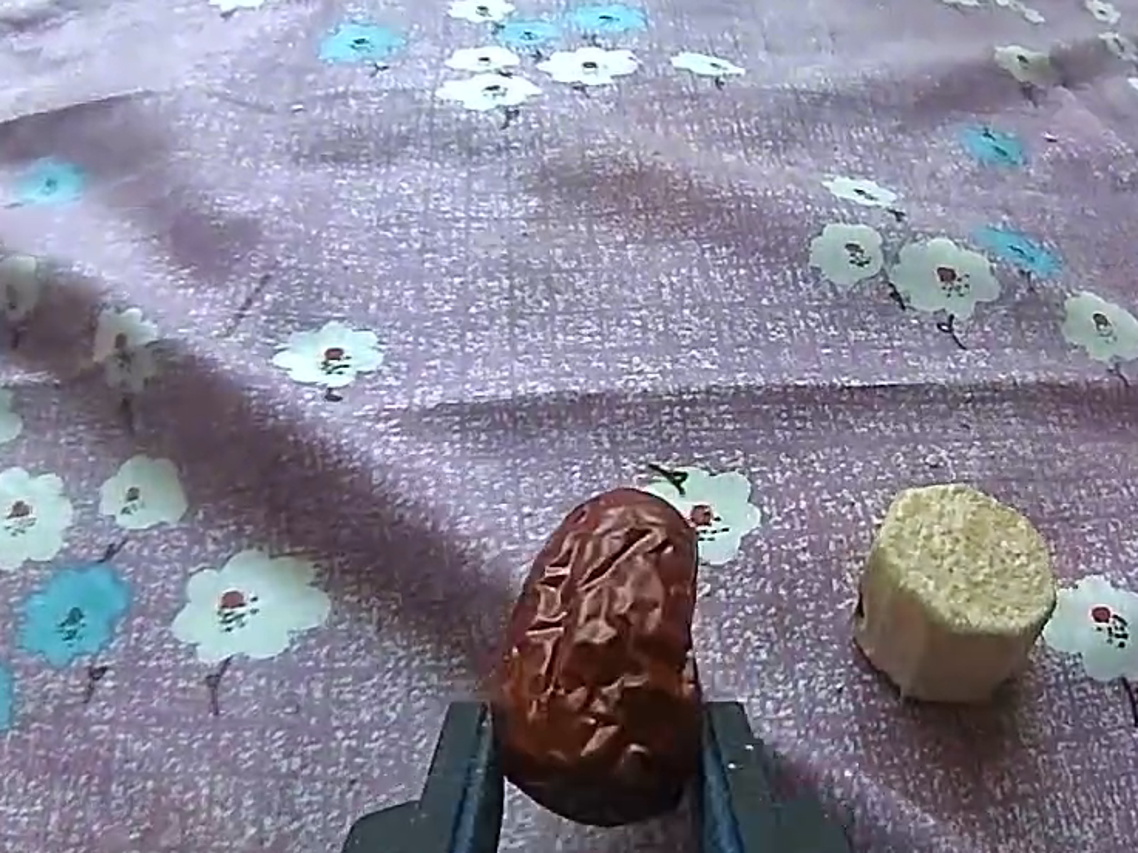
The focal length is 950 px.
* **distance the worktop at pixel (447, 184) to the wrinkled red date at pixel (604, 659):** 15 centimeters
